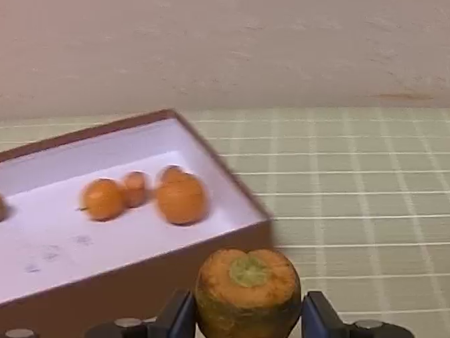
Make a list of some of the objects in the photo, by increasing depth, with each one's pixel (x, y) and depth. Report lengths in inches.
1. small brown round fruit: [181, 200]; 14.2 in
2. small brown round fruit: [102, 199]; 14.7 in
3. small brown round fruit: [134, 183]; 15.4 in

